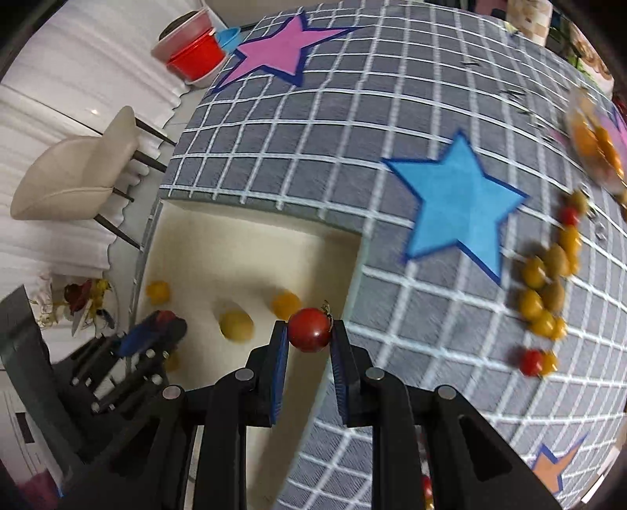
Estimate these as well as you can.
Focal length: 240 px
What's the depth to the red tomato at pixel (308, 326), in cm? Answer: 11.1 cm
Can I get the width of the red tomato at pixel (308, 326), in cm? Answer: 2.0 cm
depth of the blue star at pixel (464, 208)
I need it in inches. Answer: 6.1 in
